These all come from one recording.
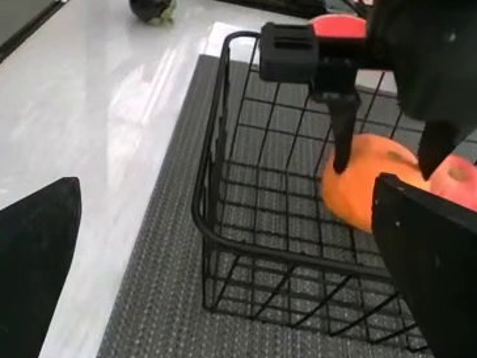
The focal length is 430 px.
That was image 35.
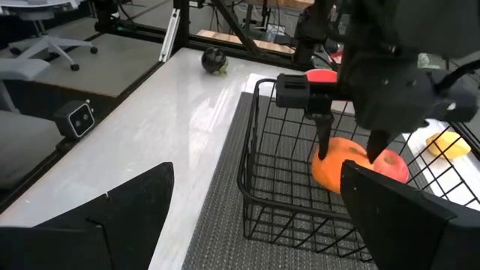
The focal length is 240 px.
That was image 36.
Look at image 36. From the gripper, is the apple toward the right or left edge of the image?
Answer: right
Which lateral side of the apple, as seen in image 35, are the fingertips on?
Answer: left
